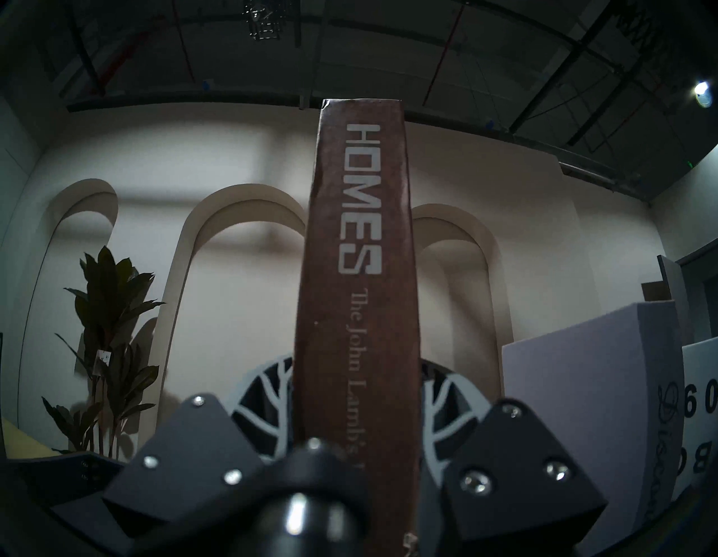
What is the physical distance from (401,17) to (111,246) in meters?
3.696

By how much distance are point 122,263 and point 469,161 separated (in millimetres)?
2378

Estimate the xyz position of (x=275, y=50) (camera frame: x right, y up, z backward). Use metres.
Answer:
(-1.034, 2.961, -3.086)

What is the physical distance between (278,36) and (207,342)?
1.574m

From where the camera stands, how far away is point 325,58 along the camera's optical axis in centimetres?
320.2

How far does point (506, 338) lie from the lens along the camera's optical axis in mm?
1667

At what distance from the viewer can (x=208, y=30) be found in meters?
2.722

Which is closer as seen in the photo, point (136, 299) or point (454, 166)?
point (136, 299)

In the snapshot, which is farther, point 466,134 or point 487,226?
point 466,134

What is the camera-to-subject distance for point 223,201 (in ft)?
5.919

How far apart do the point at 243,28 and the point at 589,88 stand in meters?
4.639

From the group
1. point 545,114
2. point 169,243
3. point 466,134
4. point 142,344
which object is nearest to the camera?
point 142,344

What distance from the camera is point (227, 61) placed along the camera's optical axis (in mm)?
3159

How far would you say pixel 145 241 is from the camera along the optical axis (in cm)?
152.2

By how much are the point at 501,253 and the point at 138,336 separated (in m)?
2.271

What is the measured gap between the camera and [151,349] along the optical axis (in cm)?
133.4

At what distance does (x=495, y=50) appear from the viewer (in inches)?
115.10

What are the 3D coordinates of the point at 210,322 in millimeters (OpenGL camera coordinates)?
(-880, -260, -1606)

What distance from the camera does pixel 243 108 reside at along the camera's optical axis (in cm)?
197.8

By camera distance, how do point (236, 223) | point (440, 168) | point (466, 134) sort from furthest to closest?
1. point (466, 134)
2. point (440, 168)
3. point (236, 223)

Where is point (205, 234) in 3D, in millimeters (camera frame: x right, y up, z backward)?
(-1024, 310, -1793)

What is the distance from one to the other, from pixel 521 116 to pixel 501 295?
53.24 inches

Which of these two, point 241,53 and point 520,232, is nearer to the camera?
point 520,232
